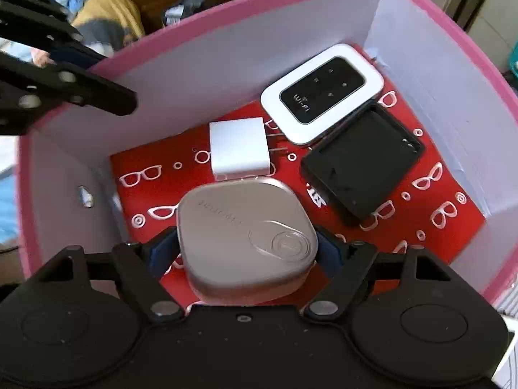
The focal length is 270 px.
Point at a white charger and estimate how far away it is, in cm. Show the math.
Position in the image: (240, 153)
Edge pixels: (210, 152), (267, 145)
Apparent span = sqrt((267 - 210)^2 + (152 - 145)^2) = 57 px
Physical span ≈ 4.2 cm
Distance = focal length * physical span / apparent span = 270 * 4.2 / 57 = 19.9 cm
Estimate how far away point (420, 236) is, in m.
0.167
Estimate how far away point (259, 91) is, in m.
0.231
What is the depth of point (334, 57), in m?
0.217
